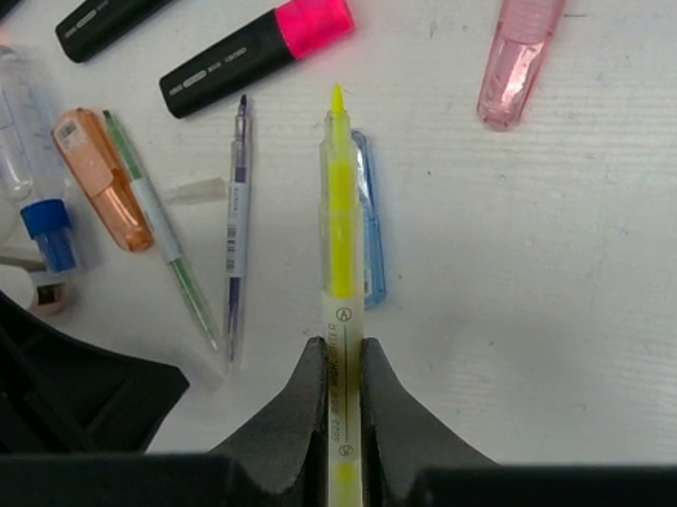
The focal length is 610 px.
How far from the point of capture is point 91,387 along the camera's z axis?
257 millimetres

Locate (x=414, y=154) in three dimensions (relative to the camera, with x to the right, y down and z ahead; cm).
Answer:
(3.6, -4.7, 29.2)

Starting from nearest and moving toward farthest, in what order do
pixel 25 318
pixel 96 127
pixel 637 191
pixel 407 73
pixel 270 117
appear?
pixel 25 318
pixel 637 191
pixel 407 73
pixel 270 117
pixel 96 127

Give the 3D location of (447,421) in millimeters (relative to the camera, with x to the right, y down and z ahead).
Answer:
(53, 82, 291)

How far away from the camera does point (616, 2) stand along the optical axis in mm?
263

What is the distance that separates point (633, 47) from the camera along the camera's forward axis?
26.2cm

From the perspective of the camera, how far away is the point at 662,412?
0.26 m

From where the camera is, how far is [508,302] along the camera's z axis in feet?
0.92

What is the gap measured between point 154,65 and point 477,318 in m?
0.22

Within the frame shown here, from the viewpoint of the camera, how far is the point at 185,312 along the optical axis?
0.33 meters

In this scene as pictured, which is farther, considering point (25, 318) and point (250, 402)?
point (250, 402)

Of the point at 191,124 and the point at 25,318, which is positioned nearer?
the point at 25,318

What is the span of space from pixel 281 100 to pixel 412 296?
4.68 inches

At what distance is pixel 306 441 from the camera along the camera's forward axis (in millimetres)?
87

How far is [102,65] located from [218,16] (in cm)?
7.4

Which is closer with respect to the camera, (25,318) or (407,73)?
(25,318)

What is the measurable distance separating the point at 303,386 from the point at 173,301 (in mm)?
235

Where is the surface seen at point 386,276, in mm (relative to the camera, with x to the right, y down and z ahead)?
(24, 11, 297)

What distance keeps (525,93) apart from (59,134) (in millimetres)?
244

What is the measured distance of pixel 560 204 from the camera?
27.3 centimetres

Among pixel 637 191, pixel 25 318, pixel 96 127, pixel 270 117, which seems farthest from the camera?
pixel 96 127

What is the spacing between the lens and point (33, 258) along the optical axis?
35.8cm

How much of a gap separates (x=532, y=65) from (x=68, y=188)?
25.6 centimetres
